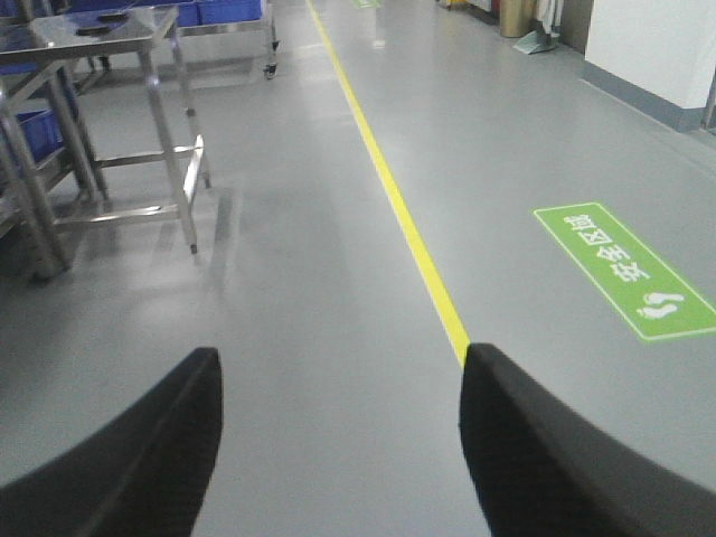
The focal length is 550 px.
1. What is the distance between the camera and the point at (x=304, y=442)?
4.3 feet
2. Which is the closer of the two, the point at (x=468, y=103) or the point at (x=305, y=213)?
The point at (x=305, y=213)
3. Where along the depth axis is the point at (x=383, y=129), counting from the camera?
9.8 feet
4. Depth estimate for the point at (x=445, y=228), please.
6.8 feet
